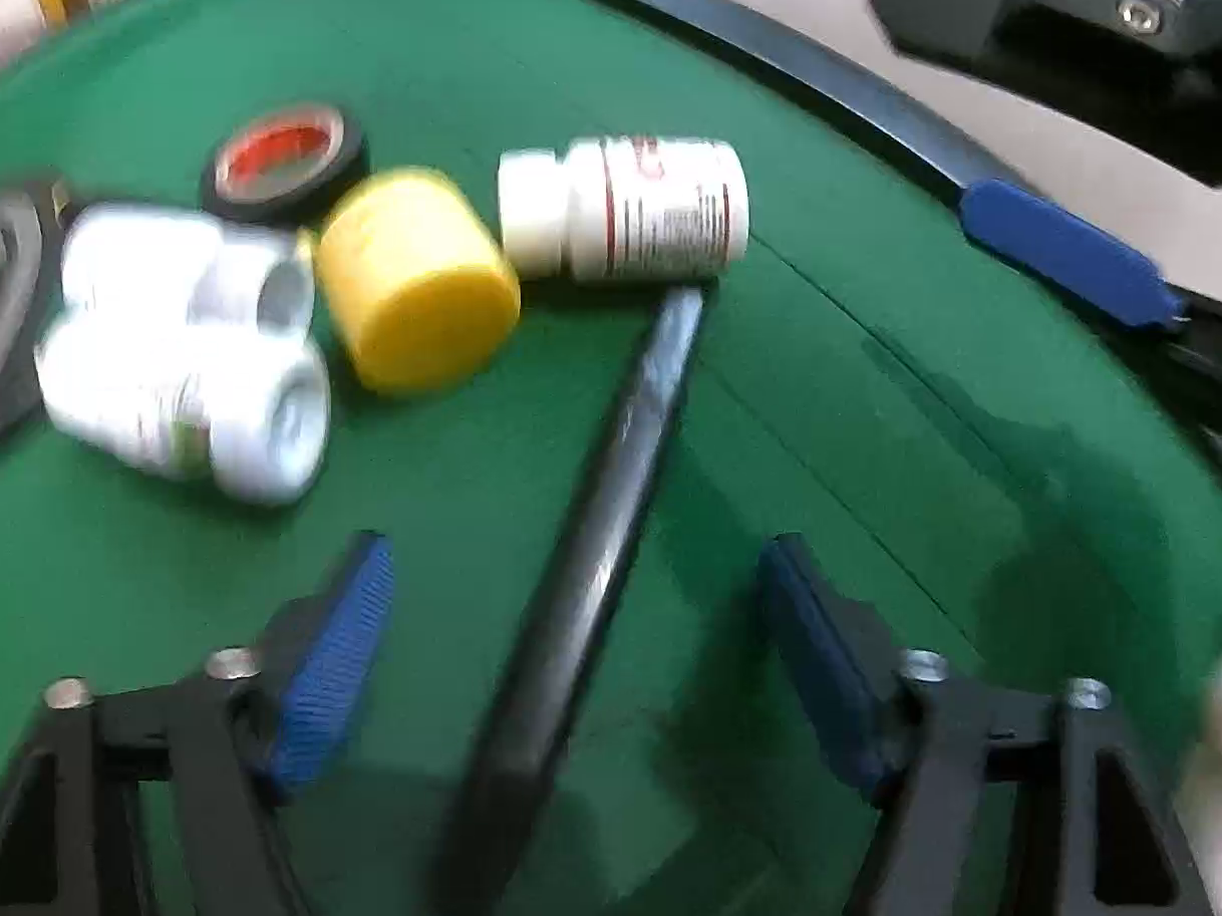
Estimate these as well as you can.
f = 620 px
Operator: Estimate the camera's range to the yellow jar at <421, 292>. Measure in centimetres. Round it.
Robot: 13
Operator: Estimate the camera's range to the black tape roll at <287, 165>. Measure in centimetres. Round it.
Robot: 19
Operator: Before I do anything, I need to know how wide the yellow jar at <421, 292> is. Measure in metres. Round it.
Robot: 0.04
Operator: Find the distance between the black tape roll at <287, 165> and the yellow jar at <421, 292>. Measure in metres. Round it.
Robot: 0.11
